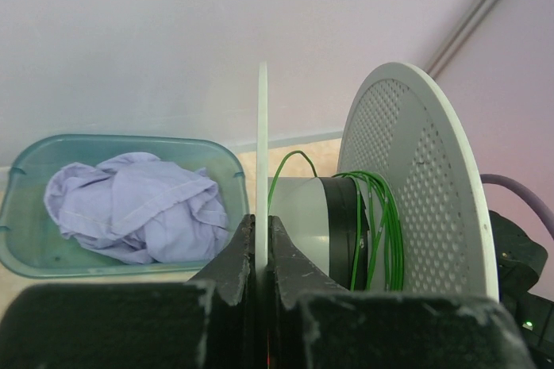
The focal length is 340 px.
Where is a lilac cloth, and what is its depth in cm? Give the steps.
Position in the image: (139, 208)
Edge pixels: (47, 211), (222, 204)
Span in the image = √((222 − 47)² + (211 − 204)²) = 175 px
Physical span ≈ 27.4 cm
Distance from the camera = focal length × physical span / span in the image = 340 × 27.4 / 175 = 53.2 cm
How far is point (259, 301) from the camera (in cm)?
9.4
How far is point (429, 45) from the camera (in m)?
0.76
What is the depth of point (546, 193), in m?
0.66
